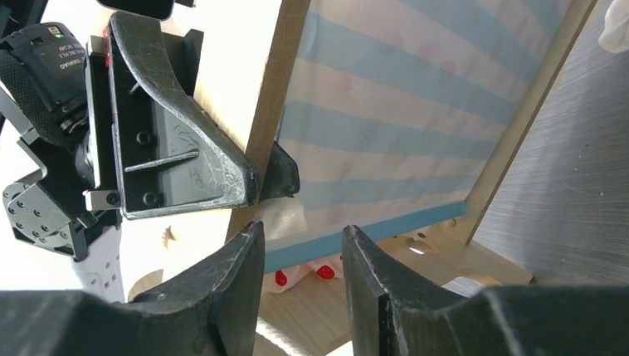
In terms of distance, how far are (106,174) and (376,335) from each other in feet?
0.52

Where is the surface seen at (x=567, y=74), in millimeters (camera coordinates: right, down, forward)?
(327, -134, 469)

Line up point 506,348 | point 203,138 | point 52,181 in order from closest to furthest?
point 506,348, point 203,138, point 52,181

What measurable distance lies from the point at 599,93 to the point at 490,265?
0.22 meters

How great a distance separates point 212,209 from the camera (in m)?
0.14

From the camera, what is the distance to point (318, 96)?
0.574ft

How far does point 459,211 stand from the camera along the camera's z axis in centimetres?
40.5

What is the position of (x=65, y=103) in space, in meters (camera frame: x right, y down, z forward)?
(-0.159, -0.048, 0.227)

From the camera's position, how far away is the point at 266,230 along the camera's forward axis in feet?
0.51

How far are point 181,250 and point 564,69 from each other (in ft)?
1.73

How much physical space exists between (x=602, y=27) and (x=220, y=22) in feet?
1.59

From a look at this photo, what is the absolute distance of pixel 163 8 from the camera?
8.29 inches

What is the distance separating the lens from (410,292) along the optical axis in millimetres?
77

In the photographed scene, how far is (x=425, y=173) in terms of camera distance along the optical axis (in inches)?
11.52

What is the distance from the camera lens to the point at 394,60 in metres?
0.20

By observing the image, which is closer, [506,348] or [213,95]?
[506,348]

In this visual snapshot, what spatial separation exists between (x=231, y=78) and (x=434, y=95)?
14.8 centimetres

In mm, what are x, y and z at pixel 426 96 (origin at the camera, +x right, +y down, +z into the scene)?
(72, -52, 233)

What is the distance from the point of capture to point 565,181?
0.40 meters

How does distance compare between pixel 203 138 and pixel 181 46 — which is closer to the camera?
pixel 203 138

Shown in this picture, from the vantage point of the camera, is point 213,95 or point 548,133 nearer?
point 213,95

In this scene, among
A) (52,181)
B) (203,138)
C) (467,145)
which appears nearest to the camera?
(203,138)

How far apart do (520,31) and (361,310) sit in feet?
0.90
